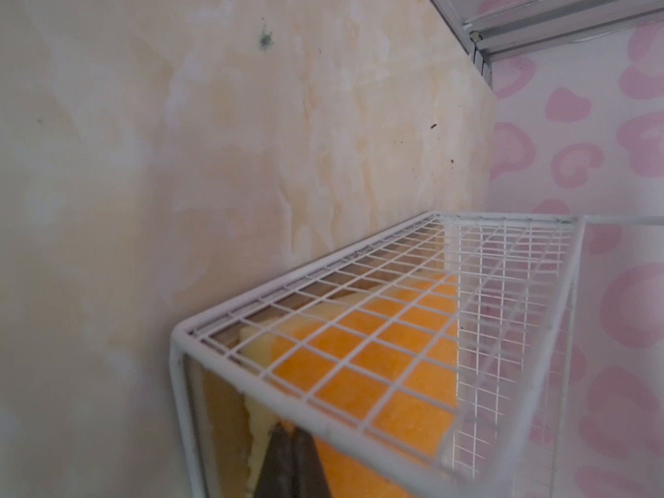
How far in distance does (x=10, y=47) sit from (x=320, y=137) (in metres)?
0.102

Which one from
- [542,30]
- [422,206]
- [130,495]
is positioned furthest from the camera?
[542,30]

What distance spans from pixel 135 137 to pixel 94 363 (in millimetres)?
56

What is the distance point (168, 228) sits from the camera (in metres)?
0.091

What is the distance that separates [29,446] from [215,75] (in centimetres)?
10.3

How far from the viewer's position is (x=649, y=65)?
0.331 meters

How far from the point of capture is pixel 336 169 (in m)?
0.153

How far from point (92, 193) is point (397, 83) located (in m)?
0.166

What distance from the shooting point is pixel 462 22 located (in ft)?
1.229

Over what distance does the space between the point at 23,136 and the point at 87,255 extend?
0.027m

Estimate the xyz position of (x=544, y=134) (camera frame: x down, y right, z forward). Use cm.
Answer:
(-10.8, 21.1, 37.0)

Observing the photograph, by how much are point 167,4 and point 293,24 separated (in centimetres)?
5.2

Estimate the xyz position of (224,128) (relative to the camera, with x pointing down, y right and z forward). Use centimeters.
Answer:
(-3.6, -3.5, 10.4)

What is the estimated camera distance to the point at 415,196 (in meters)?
0.224

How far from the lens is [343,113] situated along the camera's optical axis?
154 mm

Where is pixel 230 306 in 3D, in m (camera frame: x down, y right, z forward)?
(0.017, -0.034, 0.105)

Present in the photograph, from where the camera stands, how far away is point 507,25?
1.184 ft

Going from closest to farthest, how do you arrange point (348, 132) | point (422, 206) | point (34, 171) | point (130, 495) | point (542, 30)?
point (34, 171) < point (130, 495) < point (348, 132) < point (422, 206) < point (542, 30)

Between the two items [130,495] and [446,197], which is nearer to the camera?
[130,495]

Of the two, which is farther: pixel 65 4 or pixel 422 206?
pixel 422 206

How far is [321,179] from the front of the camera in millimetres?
145

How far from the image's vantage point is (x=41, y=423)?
0.070 meters
